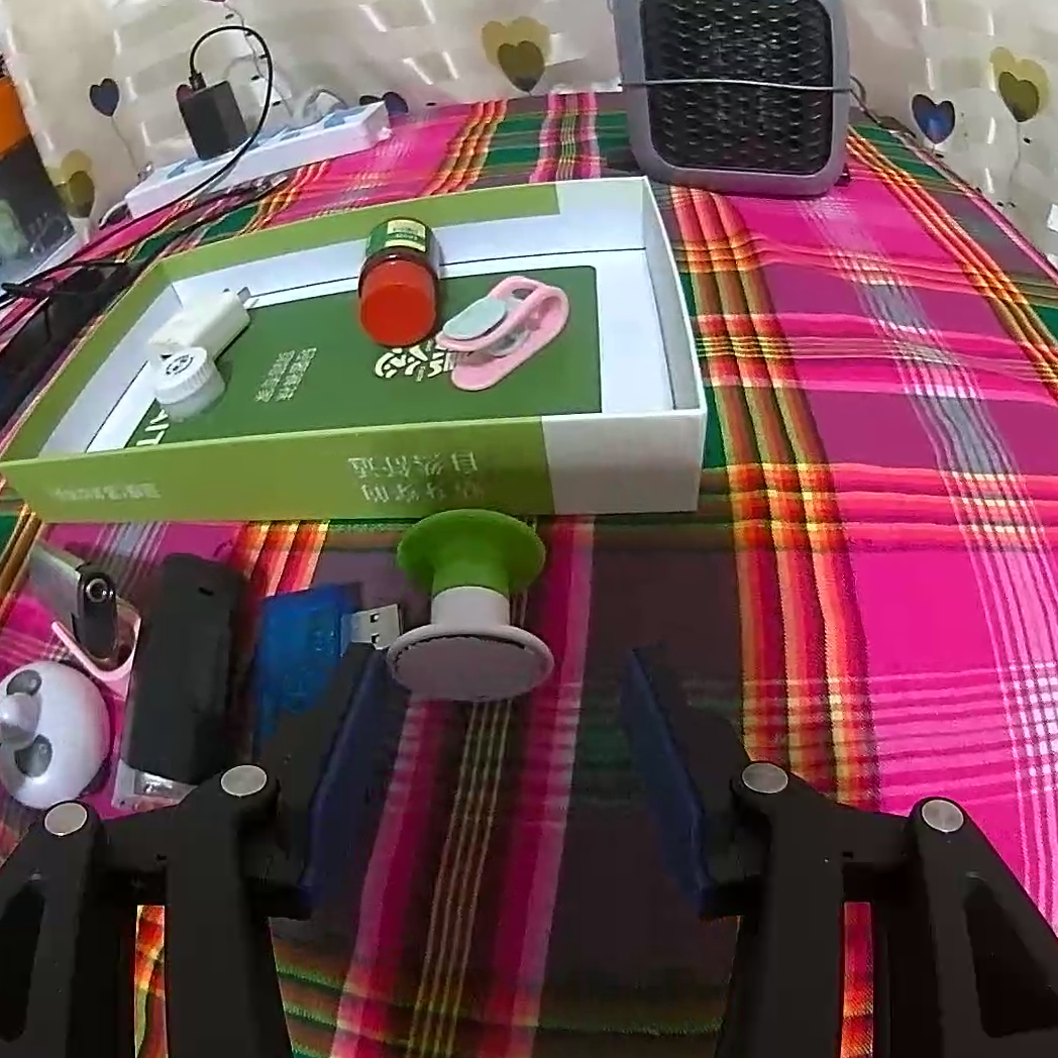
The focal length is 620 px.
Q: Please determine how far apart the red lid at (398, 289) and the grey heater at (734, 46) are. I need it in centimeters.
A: 20.1 centimeters
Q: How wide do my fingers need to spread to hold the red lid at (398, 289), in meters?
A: 0.027 meters
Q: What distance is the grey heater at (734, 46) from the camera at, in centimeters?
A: 21.6 centimeters
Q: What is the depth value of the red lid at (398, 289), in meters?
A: 0.204 meters
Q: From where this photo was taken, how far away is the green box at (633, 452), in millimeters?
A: 142 millimeters
